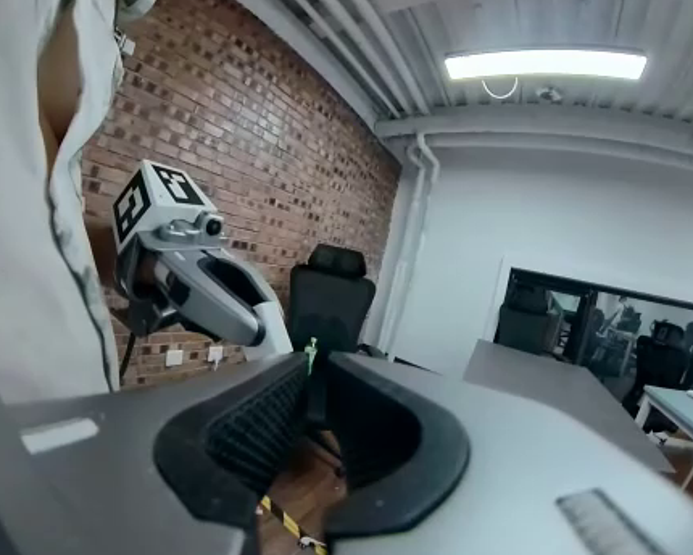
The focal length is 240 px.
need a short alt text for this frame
Gripper jaws holding a small green item indoors
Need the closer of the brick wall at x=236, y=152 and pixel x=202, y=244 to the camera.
Closer: pixel x=202, y=244
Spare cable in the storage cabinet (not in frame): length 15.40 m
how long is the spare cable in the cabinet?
The spare cable is 15.40 m long.
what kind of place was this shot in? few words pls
Indoor office or lab space
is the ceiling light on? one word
Yes
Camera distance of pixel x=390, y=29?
Close to 1.24 m.
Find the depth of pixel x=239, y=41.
About 0.80 m from the camera.
